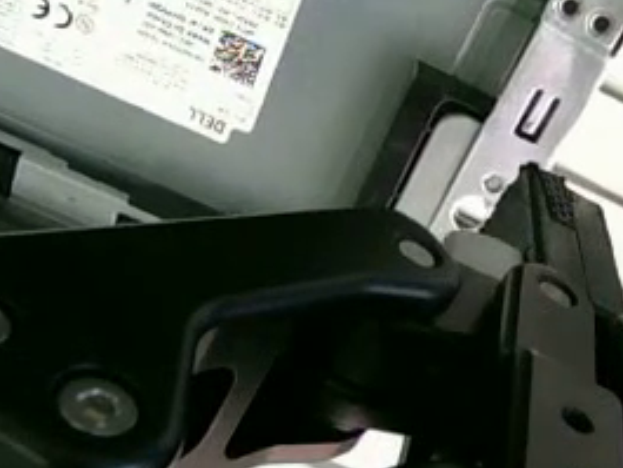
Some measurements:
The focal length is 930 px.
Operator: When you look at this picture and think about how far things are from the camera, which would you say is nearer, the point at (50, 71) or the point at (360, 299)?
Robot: The point at (360, 299)
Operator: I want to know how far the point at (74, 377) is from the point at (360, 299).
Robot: 3.5 cm
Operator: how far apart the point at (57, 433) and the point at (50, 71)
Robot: 15.8 cm
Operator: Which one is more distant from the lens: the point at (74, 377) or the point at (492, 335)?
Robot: The point at (492, 335)
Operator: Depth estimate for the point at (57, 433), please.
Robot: 7.4 cm
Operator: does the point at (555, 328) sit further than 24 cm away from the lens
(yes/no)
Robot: No
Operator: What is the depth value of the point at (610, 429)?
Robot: 9.0 cm
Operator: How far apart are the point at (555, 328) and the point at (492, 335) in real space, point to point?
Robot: 0.8 cm
